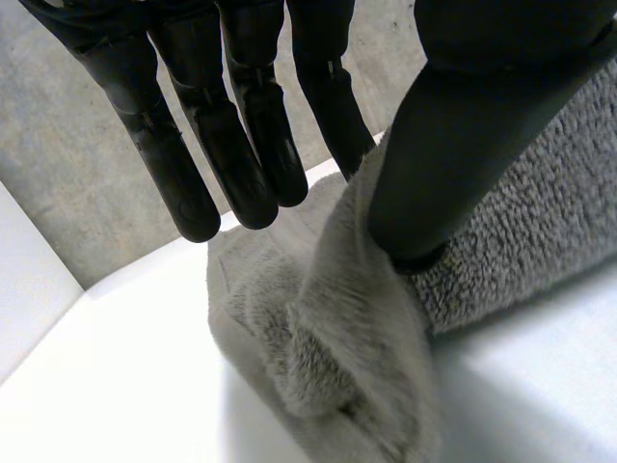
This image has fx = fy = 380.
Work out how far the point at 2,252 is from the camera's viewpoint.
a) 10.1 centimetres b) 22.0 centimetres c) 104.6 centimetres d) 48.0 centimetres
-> d)
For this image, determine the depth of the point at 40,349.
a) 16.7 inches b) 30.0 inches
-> a)
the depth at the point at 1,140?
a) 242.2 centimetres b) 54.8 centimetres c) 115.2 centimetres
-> b)
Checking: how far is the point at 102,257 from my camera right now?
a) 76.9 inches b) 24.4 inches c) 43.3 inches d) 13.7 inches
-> b)
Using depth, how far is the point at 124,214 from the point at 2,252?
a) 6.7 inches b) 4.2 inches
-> a)
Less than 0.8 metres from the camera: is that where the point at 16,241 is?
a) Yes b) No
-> a)
